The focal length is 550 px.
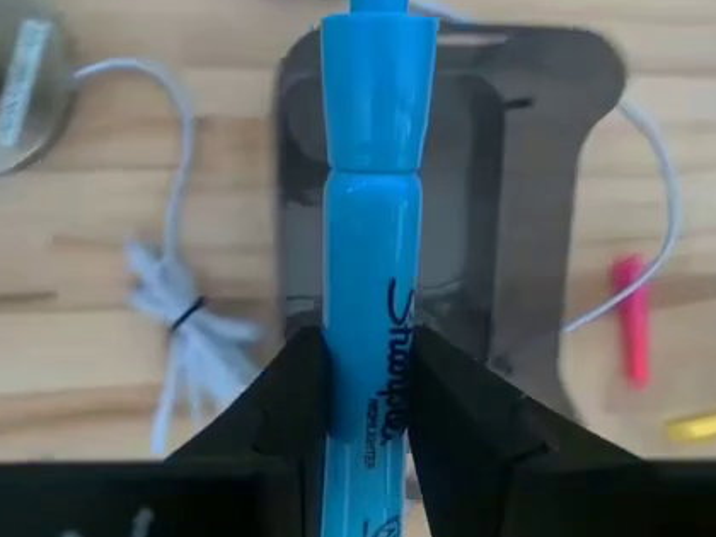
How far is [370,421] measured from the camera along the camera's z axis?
95mm

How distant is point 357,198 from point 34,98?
0.675 ft

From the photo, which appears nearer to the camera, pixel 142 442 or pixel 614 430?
pixel 142 442

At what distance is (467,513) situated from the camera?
7.2 cm

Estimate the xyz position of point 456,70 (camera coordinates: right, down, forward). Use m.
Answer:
(0.049, -0.100, 0.282)

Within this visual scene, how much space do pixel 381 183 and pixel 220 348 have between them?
0.627 ft

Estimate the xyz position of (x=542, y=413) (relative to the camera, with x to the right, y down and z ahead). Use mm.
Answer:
(23, 18, 72)

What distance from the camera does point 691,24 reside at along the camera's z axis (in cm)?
30.9

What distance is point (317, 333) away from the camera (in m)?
0.10

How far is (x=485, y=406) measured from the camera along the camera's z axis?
0.241ft

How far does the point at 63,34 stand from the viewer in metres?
0.23

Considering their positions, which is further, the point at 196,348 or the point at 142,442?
the point at 142,442

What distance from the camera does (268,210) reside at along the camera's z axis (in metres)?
0.28

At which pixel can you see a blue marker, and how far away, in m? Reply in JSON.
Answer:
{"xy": [374, 205], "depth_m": 0.086}

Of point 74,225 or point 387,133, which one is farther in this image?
point 74,225

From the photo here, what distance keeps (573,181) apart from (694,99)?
5.00 inches

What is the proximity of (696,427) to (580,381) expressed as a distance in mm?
93

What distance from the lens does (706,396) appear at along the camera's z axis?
0.38m
